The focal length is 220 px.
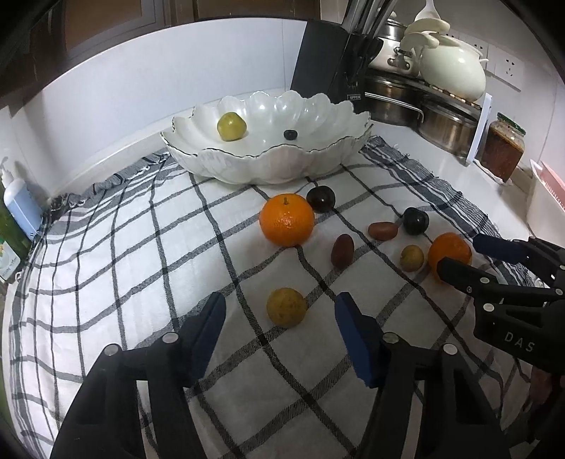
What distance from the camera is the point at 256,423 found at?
0.097 m

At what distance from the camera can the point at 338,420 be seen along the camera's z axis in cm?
9.5

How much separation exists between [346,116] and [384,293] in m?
0.269

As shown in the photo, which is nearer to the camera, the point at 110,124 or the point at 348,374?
the point at 348,374

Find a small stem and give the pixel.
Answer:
[285, 201]

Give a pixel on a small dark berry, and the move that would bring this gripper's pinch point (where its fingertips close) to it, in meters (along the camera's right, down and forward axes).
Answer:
[290, 134], offset (0.016, -0.199, 0.180)

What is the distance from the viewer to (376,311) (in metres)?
0.143

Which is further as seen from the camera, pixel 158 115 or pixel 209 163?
pixel 158 115

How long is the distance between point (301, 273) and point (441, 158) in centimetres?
38.7

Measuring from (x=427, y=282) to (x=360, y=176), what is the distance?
161mm

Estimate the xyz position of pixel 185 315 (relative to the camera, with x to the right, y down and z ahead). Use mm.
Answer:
(-72, 58, 147)

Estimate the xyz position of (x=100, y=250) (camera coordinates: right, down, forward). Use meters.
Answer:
(-0.216, 0.012, 0.195)

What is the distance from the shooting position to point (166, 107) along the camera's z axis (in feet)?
1.037

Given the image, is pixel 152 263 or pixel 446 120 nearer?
pixel 152 263

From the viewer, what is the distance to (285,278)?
0.168 meters

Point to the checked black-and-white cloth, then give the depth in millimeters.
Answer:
[123, 254], 190 millimeters

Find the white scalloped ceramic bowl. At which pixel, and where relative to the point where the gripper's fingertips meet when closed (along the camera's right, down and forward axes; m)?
(226,165), offset (-0.048, -0.102, 0.054)

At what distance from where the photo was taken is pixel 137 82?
0.245 meters

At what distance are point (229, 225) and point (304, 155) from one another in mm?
97

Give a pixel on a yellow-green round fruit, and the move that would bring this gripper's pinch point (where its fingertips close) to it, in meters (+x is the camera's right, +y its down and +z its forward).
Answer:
[231,126], offset (-0.075, -0.213, 0.172)

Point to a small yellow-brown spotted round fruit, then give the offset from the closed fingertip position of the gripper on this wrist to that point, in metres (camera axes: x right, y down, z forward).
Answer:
(286, 306), offset (0.004, 0.007, 0.003)

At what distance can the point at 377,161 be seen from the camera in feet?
0.939

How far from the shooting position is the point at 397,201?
22.5cm
